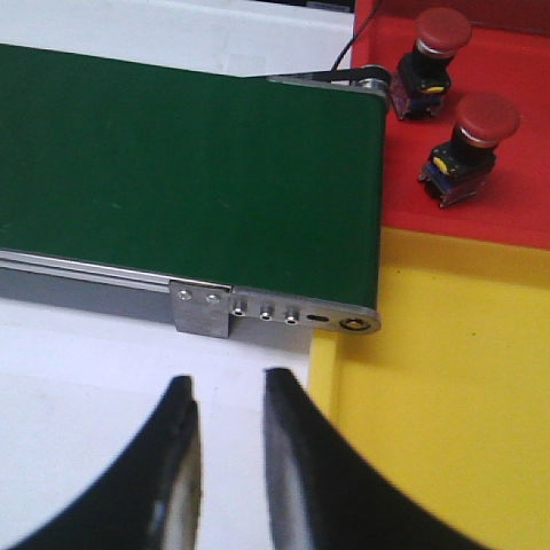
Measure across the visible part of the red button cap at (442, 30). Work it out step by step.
True span: about 3.6 cm
Opposite edges: (417, 30), (471, 30)
Span in pixels = 471 - 417 = 54 px
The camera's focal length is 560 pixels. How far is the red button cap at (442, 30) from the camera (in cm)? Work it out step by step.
Depth = focal length * true span / span in pixels = 560 * 3.6 / 54 = 37.3 cm
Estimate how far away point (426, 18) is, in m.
0.39
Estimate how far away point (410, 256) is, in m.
0.38
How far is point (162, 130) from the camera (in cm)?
34.8
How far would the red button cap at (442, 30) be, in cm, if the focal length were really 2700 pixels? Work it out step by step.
Depth = focal length * true span / span in pixels = 2700 * 3.6 / 54 = 180.0 cm
